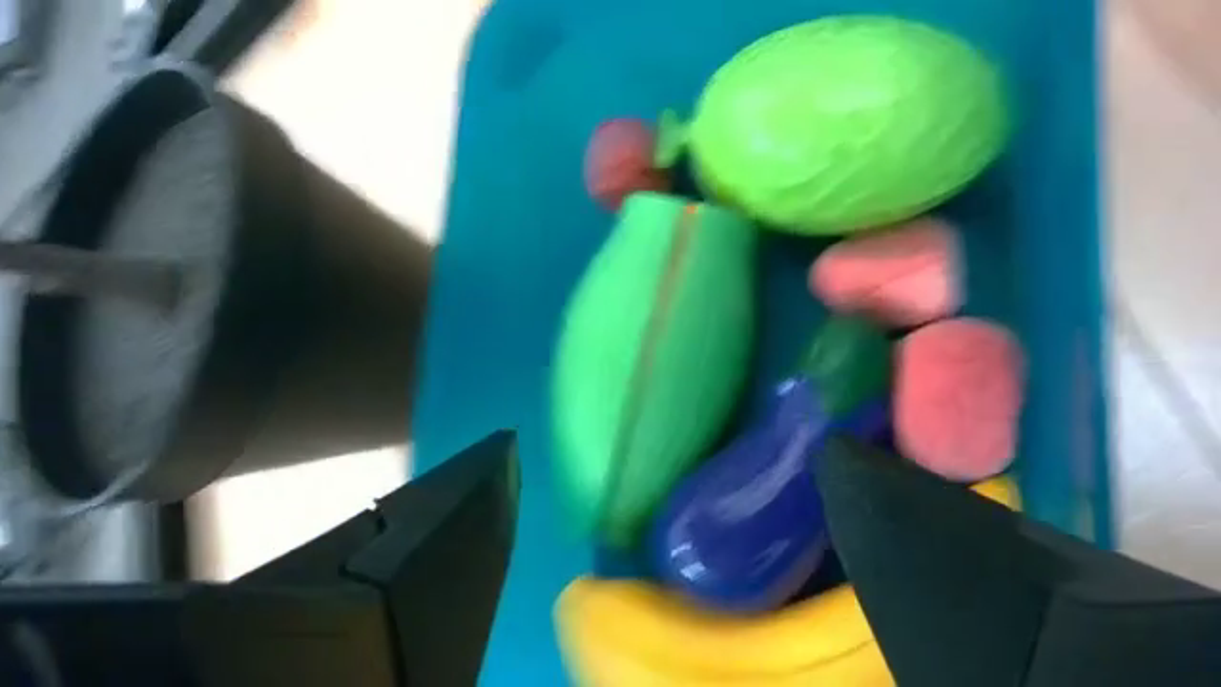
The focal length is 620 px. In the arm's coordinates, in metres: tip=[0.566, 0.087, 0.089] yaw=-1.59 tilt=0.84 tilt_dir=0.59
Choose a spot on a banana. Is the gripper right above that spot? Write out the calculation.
Banana: at (641, 640)
Where the gripper would land: (744, 475)
Error right in the image ≈ -0.026 m
Error up in the image ≈ -0.036 m
Image right, in the arm's axes = (cos(yaw), sin(yaw)) = (cos(-1.59), sin(-1.59)) = (-0.019, -1.000)
Image up, in the arm's axes = (-sin(yaw), cos(yaw)) = (1.000, -0.019)
Move = error right · image right + error up · image up = -0.026 · (-0.019, -1.000) + (-0.036) · (1.000, -0.019) = (-0.036, 0.027) m
Target = tip + move = (0.566, 0.087) + (-0.036, 0.027) = (0.530, 0.114) m
Length of the move = √((-0.036)² + 0.027²) = 0.045 m
Lined up (within 0.02 m)? 0.045 ≥ 0.02, so no
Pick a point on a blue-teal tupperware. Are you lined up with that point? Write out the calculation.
Blue-teal tupperware: at (579, 60)
Where the gripper would land: (744, 475)
Error right in the image ≈ -0.042 m
Error up in the image ≈ 0.129 m
Image right, in the arm's axes = (cos(yaw), sin(yaw)) = (cos(-1.59), sin(-1.59)) = (-0.019, -1.000)
Image up, in the arm's axes = (-sin(yaw), cos(yaw)) = (1.000, -0.019)
Move = error right · image right + error up · image up = -0.042 · (-0.019, -1.000) + 0.129 · (1.000, -0.019) = (0.130, 0.040) m
Target = tip + move = (0.566, 0.087) + (0.130, 0.040) = (0.696, 0.127) m
Length of the move = √(0.130² + 0.040²) = 0.136 m
Lined up (within 0.02 m)? 0.136 ≥ 0.02, so no
